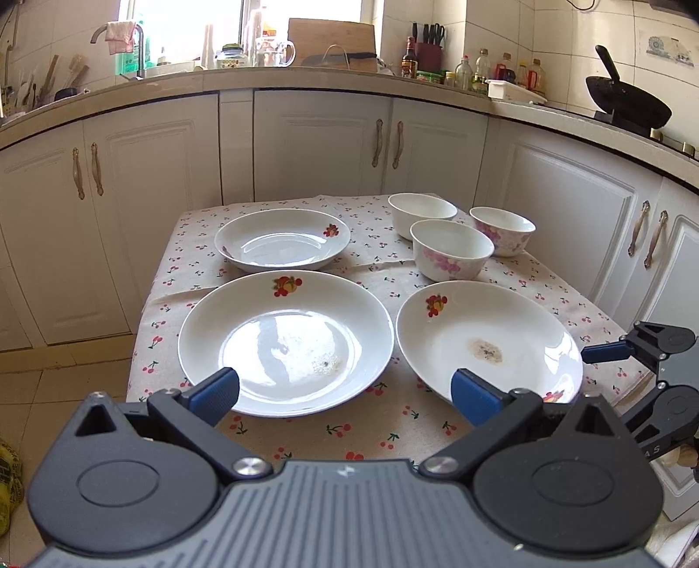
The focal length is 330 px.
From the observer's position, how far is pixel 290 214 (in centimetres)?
48.8

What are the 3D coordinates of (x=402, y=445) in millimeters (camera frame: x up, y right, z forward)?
(-107, 39, 211)

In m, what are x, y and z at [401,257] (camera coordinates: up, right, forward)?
(0.051, 0.077, 0.449)

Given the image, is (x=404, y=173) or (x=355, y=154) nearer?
(x=355, y=154)

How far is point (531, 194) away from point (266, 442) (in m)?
0.970

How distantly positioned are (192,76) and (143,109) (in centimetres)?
15.6

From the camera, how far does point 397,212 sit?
18.28 inches

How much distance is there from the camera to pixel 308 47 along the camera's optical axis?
957 mm

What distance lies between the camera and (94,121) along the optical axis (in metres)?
0.535

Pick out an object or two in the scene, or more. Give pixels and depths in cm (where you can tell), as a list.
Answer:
- plain white bowl (422, 212)
- cherry-print tablecloth (385, 433): 21.9 cm
- wok (627, 103)

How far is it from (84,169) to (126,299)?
41.2 cm

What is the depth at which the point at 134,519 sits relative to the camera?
3.7 centimetres

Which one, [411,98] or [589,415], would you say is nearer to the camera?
[589,415]

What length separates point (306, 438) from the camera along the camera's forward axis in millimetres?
214

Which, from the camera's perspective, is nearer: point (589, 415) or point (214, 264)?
point (589, 415)

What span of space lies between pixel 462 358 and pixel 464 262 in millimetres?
119

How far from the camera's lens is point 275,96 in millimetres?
692

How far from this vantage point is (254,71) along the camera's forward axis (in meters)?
0.600
